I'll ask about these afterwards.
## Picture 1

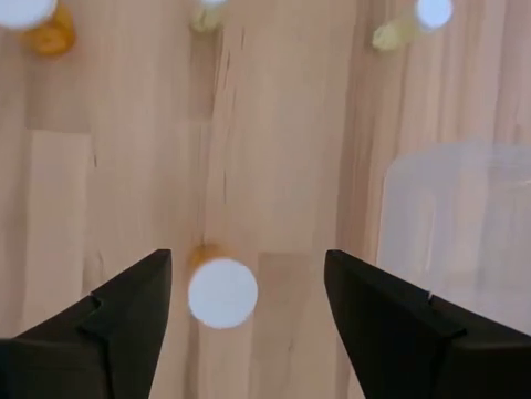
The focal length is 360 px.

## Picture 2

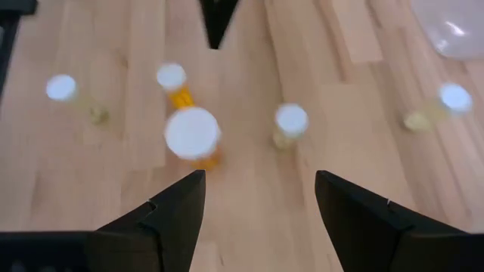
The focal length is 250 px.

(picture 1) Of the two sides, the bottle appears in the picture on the left.
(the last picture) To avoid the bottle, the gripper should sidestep left.
